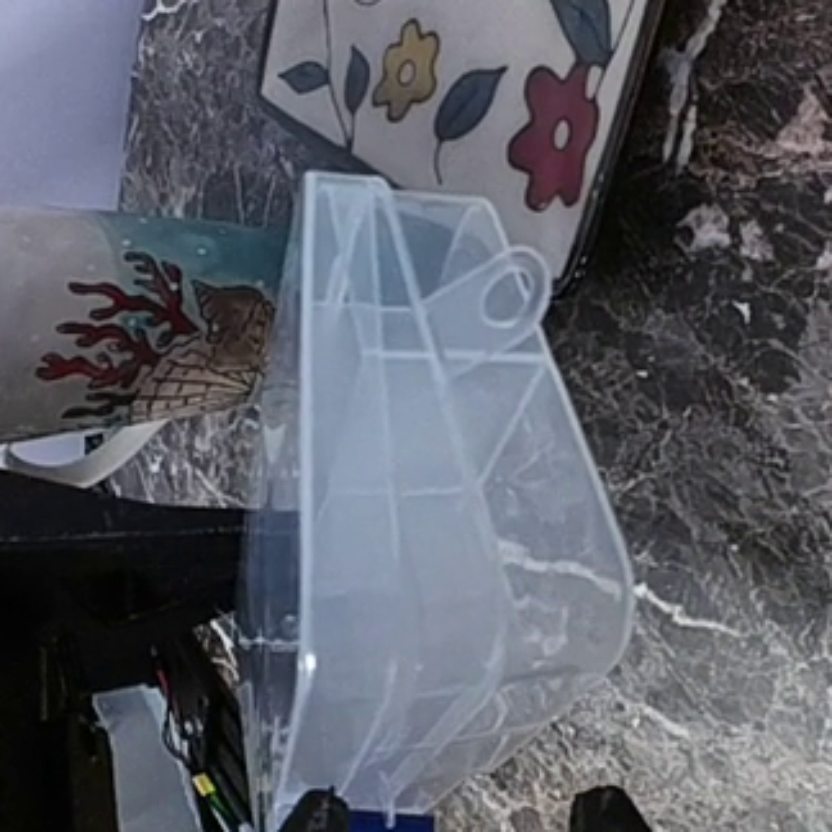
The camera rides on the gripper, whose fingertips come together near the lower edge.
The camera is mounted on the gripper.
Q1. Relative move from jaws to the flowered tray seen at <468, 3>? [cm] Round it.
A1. Move 0 centimeters to the right, 8 centimeters up and 22 centimeters forward.

